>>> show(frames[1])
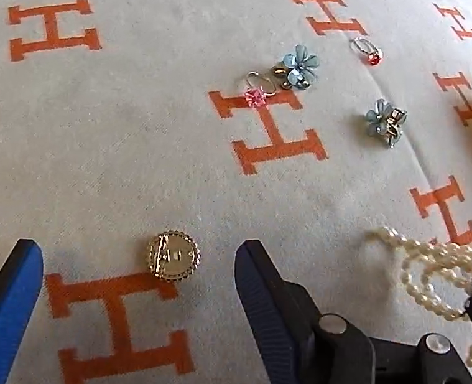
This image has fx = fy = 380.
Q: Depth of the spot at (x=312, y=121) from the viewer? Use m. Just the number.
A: 0.19
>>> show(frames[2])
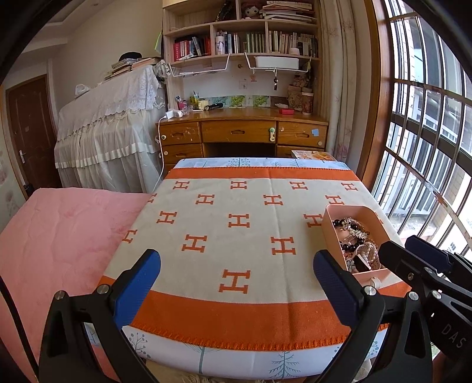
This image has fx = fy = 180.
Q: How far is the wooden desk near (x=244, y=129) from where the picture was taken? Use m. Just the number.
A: 1.10
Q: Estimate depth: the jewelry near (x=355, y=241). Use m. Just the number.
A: 0.31
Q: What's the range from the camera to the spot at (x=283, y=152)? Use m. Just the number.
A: 1.14
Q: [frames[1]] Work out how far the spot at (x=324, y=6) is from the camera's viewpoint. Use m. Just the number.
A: 0.23
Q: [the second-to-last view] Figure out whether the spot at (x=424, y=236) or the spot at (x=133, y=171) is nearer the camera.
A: spot at (x=133, y=171)
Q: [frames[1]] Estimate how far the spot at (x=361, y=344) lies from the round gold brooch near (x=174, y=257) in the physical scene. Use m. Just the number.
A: 0.08
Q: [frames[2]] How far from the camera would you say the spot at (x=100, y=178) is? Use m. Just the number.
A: 1.30
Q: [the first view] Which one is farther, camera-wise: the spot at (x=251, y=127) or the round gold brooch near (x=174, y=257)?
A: spot at (x=251, y=127)
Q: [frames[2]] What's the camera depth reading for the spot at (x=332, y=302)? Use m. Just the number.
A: 0.07
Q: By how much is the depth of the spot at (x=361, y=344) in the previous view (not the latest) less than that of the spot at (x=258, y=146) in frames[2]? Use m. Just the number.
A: 1.13
